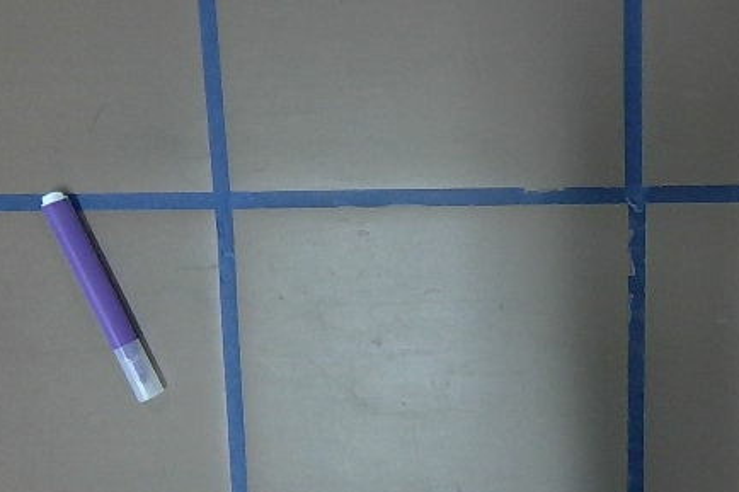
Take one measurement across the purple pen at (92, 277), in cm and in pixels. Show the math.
True size: about 13.5 cm
Endpoints: (50, 192), (152, 396)
Size in the image = sqrt((152 - 50)^2 + (396 - 192)^2) = 228 px
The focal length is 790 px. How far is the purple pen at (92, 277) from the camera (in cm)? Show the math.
Distance = focal length * true size / size in the image = 790 * 13.5 / 228 = 46.8 cm
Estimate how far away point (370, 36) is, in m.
0.45
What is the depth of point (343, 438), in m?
0.48
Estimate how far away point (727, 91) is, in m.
0.44
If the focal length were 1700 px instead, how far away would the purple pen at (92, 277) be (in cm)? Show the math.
Distance = focal length * true size / size in the image = 1700 * 13.5 / 228 = 100.7 cm
